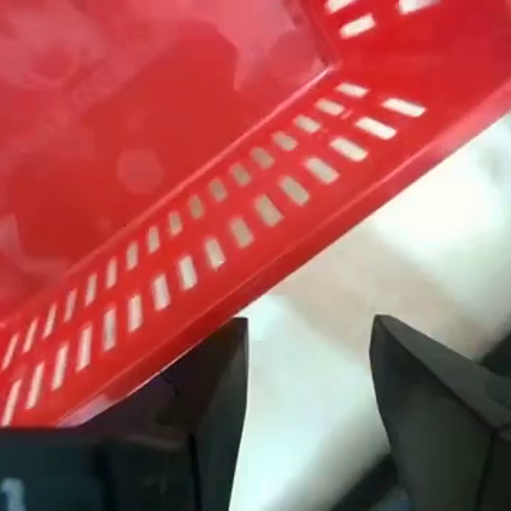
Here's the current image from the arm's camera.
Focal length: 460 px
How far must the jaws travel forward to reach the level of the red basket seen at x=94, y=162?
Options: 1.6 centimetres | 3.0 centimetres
3.0 centimetres
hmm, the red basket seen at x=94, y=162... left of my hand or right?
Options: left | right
left
